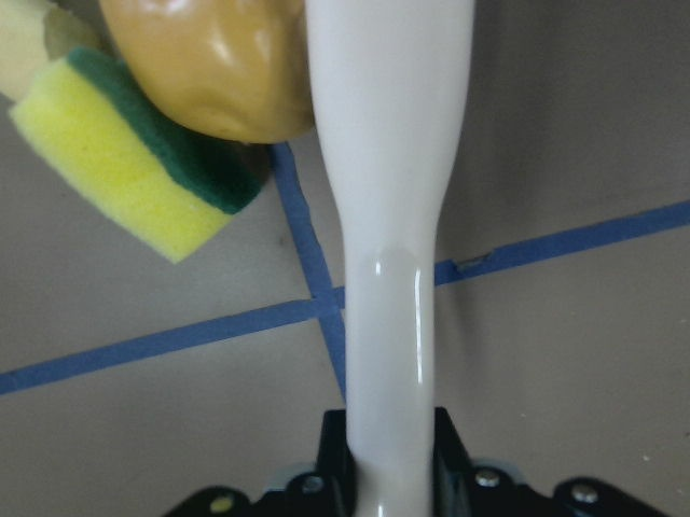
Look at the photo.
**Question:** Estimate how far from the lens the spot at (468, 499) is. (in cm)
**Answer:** 10.7 cm.

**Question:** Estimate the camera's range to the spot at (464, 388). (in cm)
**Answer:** 21.8 cm.

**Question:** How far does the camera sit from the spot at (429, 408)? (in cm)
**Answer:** 12.7 cm.

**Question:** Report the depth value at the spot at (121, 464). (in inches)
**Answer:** 9.1 in.

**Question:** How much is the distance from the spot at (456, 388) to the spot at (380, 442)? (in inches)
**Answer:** 4.0 in.

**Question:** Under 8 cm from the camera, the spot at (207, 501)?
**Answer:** No.

